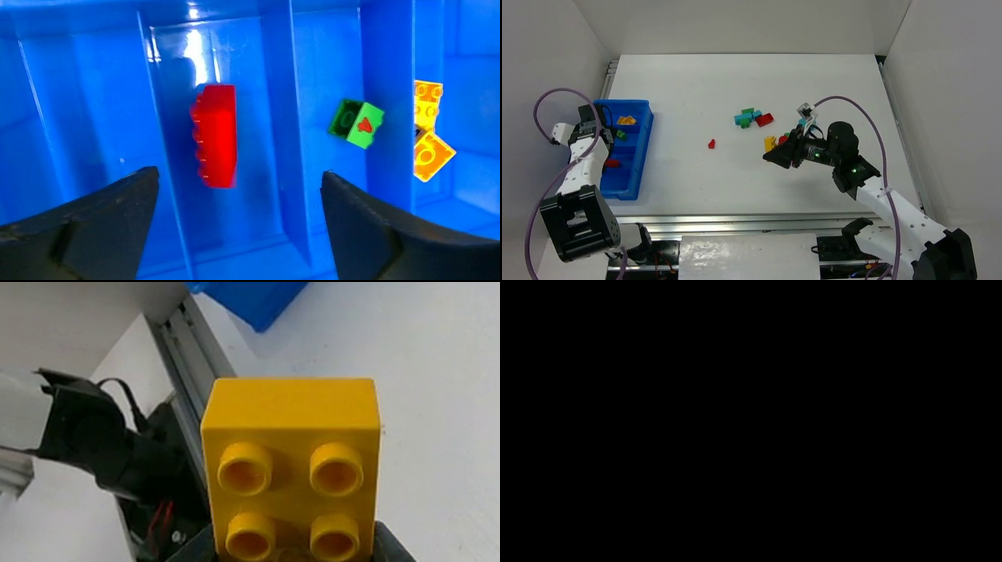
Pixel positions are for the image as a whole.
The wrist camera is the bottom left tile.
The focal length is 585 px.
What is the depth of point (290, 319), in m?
0.559
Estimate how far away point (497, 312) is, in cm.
40.3
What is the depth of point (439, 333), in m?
0.431
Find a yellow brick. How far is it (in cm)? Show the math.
Position in the image: (291, 522)
Opposite edges: (212, 522), (374, 522)
Span in the image = 374 − 212 = 162 px
Actual span ≈ 3.1 cm
Distance from the camera = focal length × actual span ÷ span in the image = 585 × 3.1 ÷ 162 = 11.2 cm
